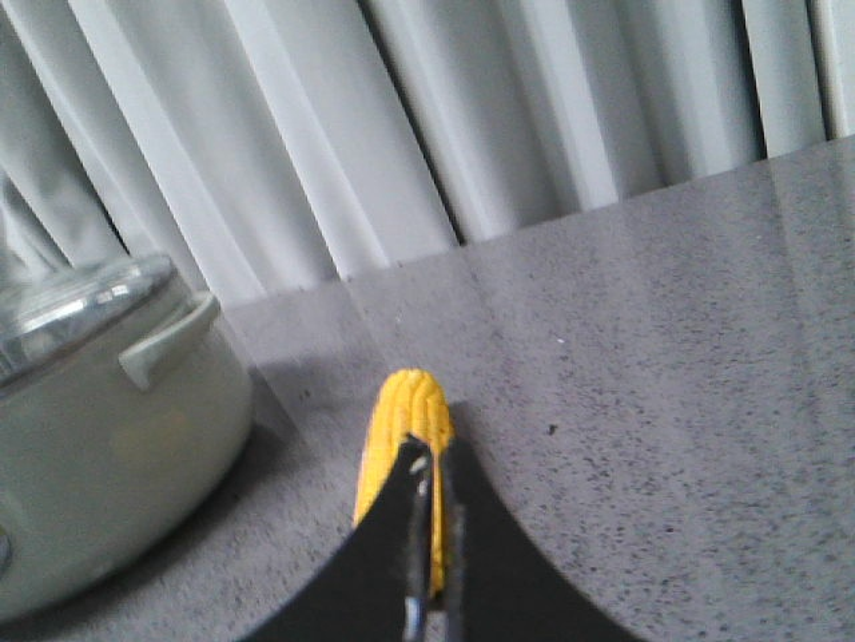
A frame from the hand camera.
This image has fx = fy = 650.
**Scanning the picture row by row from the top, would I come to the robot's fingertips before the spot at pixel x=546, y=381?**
No.

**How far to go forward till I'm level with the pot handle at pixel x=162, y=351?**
23.6 cm.

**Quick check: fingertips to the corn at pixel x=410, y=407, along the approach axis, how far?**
21.4 cm.

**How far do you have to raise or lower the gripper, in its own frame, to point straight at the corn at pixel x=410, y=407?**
10.4 cm down.

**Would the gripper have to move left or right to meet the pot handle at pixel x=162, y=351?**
Left.

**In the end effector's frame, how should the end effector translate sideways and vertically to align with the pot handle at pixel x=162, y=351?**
14.7 cm left; 8.0 cm down.

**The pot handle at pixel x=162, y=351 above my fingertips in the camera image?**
Yes.

